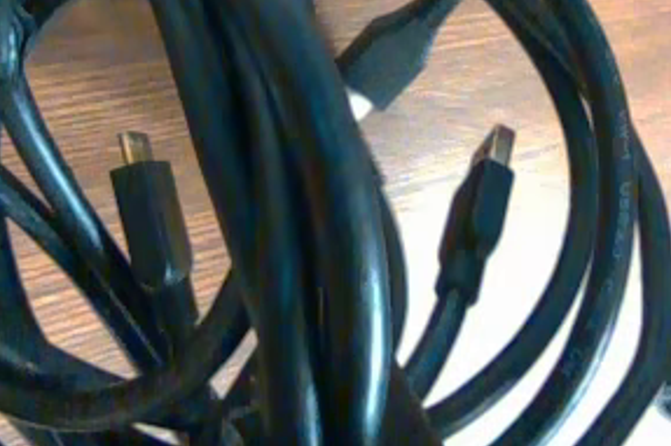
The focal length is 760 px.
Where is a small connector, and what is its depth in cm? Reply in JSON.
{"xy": [384, 59], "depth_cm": 22.7}
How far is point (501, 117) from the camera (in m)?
0.278
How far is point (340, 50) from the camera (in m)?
0.244
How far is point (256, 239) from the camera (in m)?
0.077
